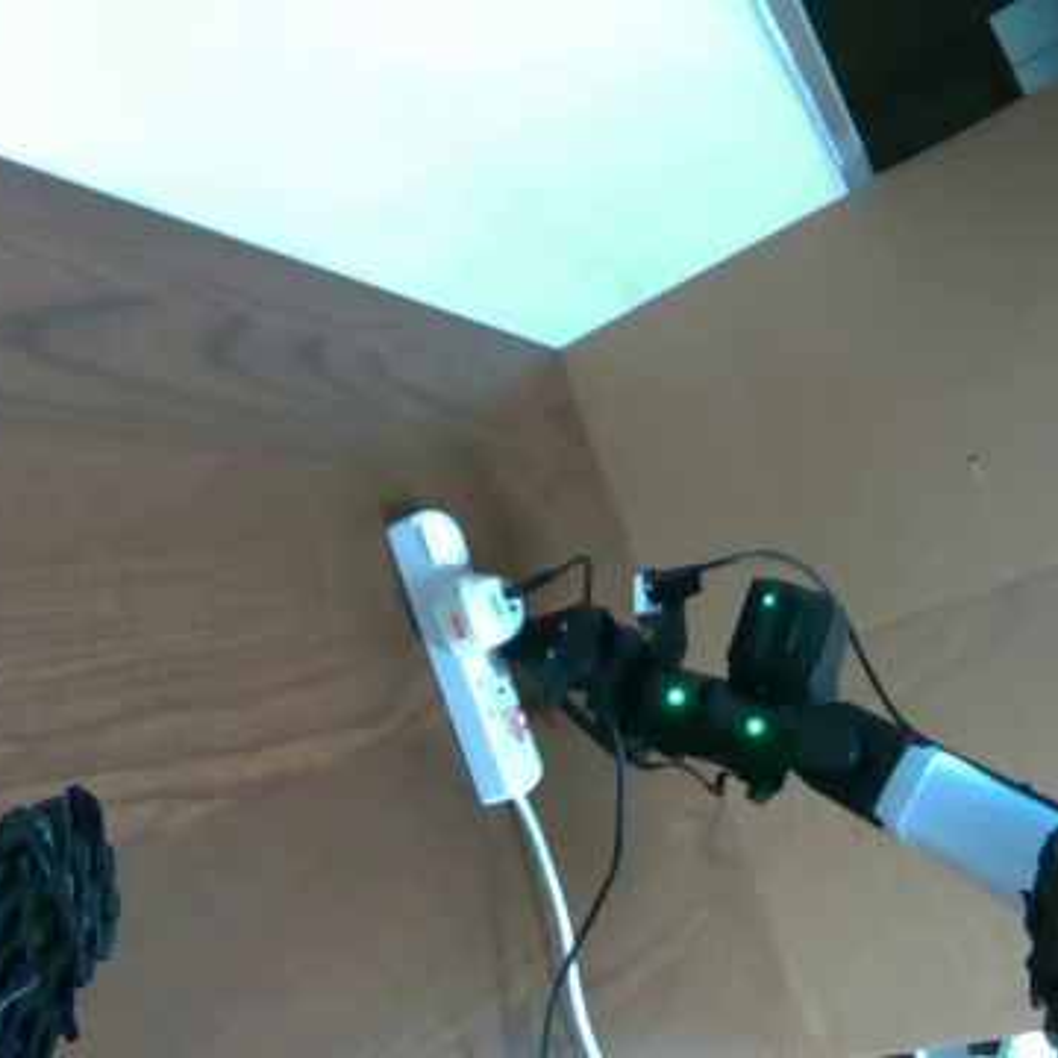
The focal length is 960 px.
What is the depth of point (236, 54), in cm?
48.2
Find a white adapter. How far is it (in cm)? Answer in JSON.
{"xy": [465, 606], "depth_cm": 63.1}
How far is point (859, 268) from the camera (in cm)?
93.5
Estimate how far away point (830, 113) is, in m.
0.785
